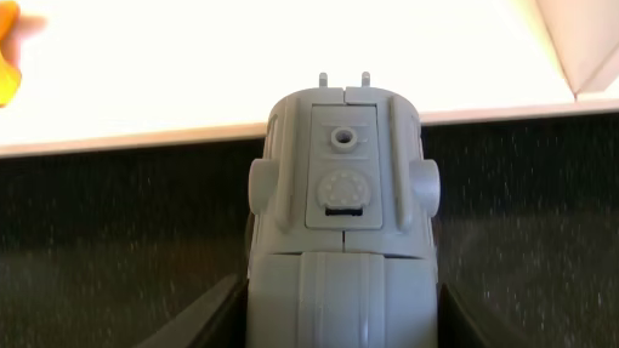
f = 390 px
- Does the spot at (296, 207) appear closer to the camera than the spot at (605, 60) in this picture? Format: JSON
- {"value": true}
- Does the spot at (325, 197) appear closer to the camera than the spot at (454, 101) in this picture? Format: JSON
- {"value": true}
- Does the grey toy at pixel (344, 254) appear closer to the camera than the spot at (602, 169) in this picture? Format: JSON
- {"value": true}
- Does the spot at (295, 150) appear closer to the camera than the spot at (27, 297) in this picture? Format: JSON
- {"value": true}
